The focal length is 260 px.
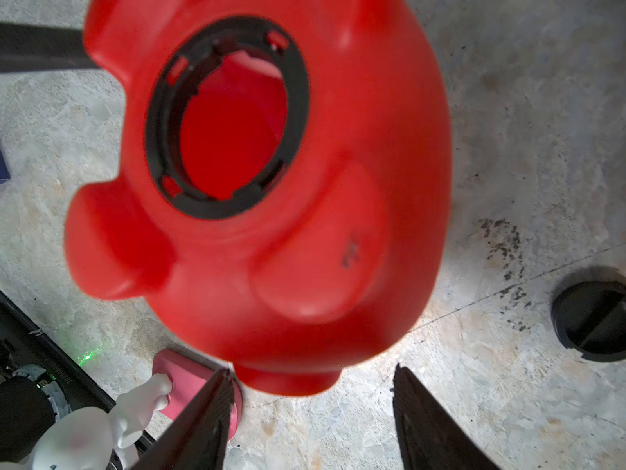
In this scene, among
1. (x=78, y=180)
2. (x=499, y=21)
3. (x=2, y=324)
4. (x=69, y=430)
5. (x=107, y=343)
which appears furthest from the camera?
(x=2, y=324)

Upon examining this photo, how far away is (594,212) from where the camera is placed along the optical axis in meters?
0.121

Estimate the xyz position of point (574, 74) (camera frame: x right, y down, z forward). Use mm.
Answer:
(111, -64, 115)

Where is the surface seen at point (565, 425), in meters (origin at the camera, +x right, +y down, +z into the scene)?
(0.129, 0.091, 0.140)

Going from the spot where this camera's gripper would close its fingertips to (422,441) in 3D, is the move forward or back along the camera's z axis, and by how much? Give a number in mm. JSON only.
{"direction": "back", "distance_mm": 30}

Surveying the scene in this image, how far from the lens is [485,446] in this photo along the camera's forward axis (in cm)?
15.2

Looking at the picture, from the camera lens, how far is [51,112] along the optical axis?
0.644 ft

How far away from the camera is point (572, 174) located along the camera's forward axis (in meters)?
0.121

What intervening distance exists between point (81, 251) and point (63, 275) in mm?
245

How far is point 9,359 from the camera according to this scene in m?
0.250

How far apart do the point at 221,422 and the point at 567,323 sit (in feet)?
0.514

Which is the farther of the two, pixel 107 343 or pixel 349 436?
pixel 107 343

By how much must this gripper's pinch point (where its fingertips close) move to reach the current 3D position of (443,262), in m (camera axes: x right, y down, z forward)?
(0.070, -0.036, 0.045)

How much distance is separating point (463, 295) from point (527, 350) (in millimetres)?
40

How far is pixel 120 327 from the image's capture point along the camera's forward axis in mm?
215

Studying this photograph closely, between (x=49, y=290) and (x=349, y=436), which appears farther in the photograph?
(x=49, y=290)

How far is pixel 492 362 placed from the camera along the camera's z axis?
0.471ft

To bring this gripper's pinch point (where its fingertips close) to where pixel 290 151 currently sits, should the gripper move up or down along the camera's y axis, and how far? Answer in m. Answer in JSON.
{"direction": "up", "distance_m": 0.065}

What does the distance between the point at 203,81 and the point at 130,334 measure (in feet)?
0.738

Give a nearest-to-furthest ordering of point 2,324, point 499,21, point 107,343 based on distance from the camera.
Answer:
1. point 499,21
2. point 107,343
3. point 2,324

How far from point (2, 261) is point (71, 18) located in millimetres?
220

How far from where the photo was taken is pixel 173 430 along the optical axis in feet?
0.213

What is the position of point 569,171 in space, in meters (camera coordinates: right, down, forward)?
(0.115, -0.027, 0.121)

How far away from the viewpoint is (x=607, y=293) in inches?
4.89

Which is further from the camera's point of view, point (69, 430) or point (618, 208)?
point (69, 430)

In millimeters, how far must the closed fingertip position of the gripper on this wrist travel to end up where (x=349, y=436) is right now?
110

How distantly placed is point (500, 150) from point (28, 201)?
348 millimetres
